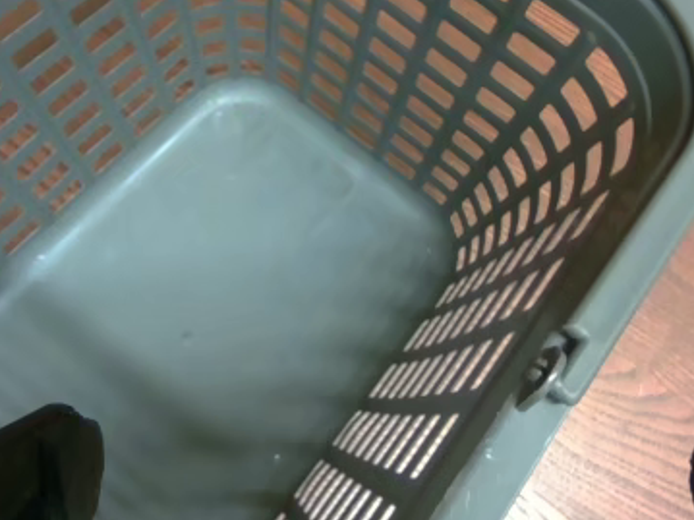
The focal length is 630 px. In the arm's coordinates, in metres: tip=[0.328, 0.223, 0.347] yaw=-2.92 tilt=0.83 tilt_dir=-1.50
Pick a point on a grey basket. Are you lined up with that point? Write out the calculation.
Grey basket: pixel (254, 142)
Where the gripper would land, going straight down: (297, 453)
Offset right in the picture ≈ -0.046 m
Offset up in the picture ≈ 0.215 m
Picture right, in the arm's axes = (cos(yaw), sin(yaw)) = (cos(-2.92), sin(-2.92)) = (-0.976, -0.220)
Picture up, in the arm's axes = (-sin(yaw), cos(yaw)) = (0.220, -0.976)
Move = offset right * picture right + offset up * picture up = -0.046 * (-0.976, -0.220) + 0.215 * (0.220, -0.976) = (0.092, -0.200) m
Goal = tip + move = (0.328, 0.223) + (0.092, -0.200) = (0.420, 0.023) m
Distance to move = sqrt(0.092^2 + (-0.200)^2) = 0.220 m
Lined up (within 0.02 m)? 0.220 >= 0.02, so no
